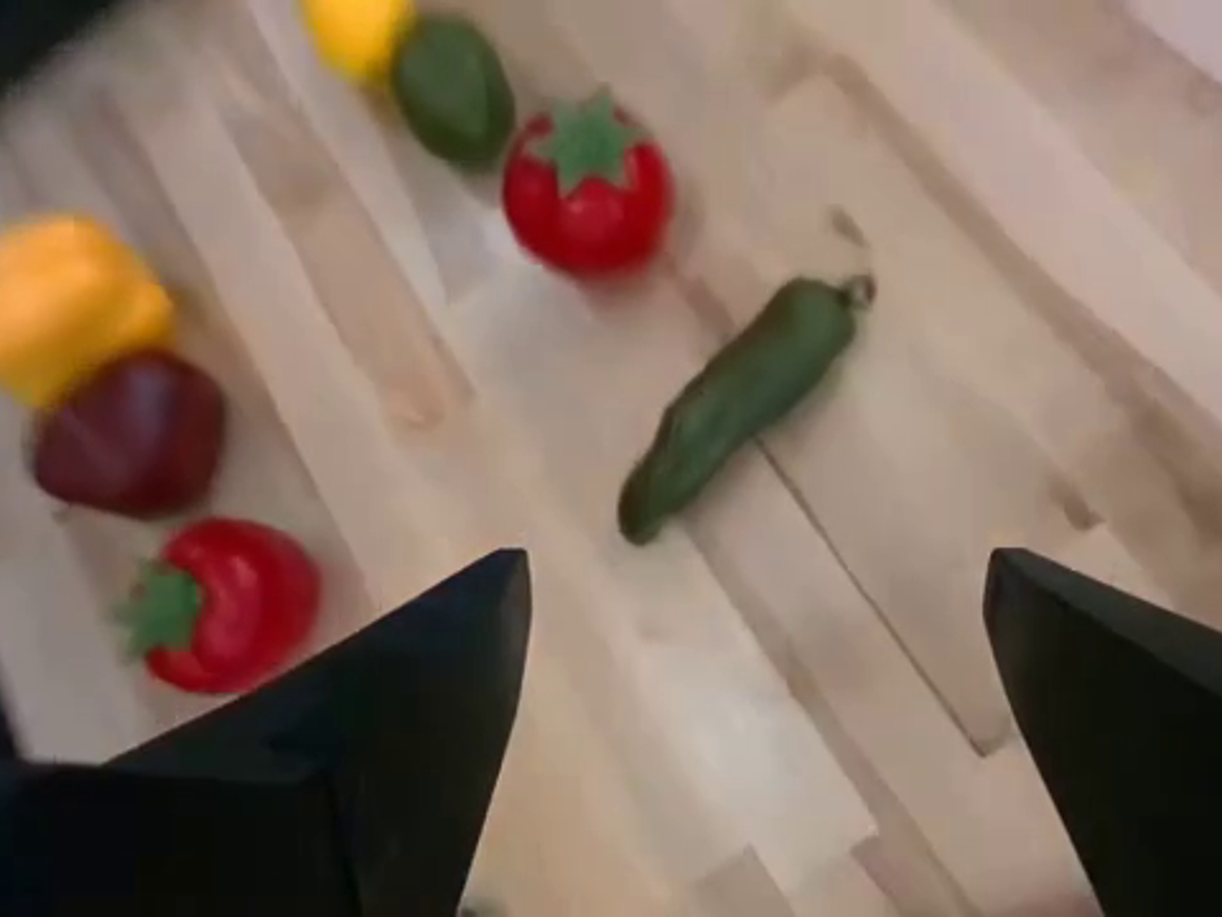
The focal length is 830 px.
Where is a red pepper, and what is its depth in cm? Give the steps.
Position in the image: (131, 436)
Endpoints: (112, 510), (148, 351)
Apparent size = sqrt((148 - 112)^2 + (510 - 351)^2) = 163 px
Actual size: about 6.9 cm
Depth = focal length * actual size / apparent size = 830 * 6.9 / 163 = 35.1 cm
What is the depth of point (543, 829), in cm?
32.6
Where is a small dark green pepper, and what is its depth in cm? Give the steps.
Position in the image: (759, 378)
Endpoints: (705, 366), (767, 427)
Apparent size = sqrt((767 - 705)^2 + (427 - 366)^2) = 87 px
Actual size: about 3.3 cm
Depth = focal length * actual size / apparent size = 830 * 3.3 / 87 = 31.5 cm
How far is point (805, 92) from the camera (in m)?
0.363
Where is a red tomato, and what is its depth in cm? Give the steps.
Position in the image: (589, 192)
Endpoints: (560, 108), (614, 272)
Apparent size = sqrt((614 - 560)^2 + (272 - 108)^2) = 173 px
Actual size: about 6.3 cm
Depth = focal length * actual size / apparent size = 830 * 6.3 / 173 = 30.2 cm
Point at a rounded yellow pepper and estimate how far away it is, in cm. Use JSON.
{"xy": [57, 301], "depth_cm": 35.6}
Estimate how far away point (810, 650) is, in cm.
31.8
